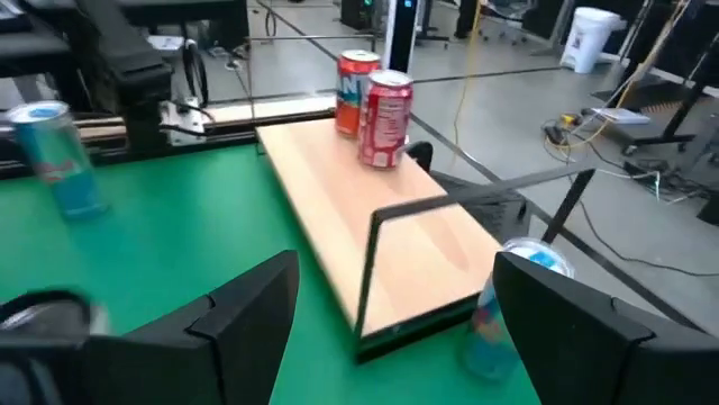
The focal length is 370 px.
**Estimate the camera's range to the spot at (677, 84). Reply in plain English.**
Approximately 349.9 centimetres.

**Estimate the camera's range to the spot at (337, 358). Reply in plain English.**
Approximately 34.3 centimetres.

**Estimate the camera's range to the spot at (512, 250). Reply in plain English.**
Approximately 28.3 centimetres.

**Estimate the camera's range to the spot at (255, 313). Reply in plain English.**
Approximately 7.5 centimetres.

